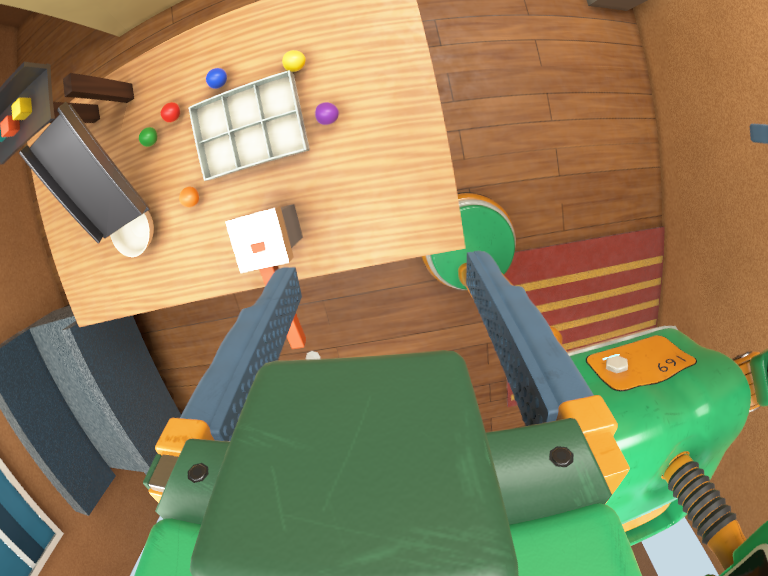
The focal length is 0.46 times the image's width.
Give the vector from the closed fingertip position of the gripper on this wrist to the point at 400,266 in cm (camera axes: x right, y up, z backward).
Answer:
(7.6, 9.1, -144.2)

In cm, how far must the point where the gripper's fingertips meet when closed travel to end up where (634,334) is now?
42.4

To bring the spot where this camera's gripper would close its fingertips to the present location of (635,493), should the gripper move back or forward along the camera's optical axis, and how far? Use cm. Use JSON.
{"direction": "forward", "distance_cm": 10.5}

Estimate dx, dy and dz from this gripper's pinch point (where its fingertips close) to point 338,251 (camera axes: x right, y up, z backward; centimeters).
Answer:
(-9.0, 6.7, -53.6)

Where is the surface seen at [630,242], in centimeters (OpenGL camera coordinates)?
(126.8, 23.4, -151.6)

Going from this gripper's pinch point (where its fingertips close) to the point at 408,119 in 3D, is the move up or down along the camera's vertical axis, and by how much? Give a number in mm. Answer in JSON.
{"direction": "up", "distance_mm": 308}

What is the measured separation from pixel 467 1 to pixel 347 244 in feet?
4.388

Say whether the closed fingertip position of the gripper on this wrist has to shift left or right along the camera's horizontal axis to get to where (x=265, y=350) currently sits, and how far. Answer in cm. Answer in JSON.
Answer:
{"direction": "left", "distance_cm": 4.0}

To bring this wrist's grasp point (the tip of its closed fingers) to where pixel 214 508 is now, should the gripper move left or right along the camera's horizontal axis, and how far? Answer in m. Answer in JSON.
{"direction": "left", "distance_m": 0.017}

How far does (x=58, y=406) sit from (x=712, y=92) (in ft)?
11.767

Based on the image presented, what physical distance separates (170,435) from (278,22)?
2.440 feet

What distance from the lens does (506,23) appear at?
120.5cm

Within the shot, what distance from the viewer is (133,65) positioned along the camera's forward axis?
0.552m

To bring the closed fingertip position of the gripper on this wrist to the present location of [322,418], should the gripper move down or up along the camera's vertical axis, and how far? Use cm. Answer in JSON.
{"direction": "down", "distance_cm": 2.2}

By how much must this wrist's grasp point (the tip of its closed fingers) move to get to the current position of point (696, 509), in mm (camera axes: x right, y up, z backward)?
(311, -226, -36)

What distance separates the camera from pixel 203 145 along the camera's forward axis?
620 mm

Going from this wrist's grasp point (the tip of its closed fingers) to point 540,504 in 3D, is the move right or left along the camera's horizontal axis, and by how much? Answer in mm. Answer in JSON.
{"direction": "right", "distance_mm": 26}

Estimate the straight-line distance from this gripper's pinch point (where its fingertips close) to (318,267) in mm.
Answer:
566

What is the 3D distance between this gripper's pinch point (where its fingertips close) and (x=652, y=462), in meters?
0.338

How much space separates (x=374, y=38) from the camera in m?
0.556
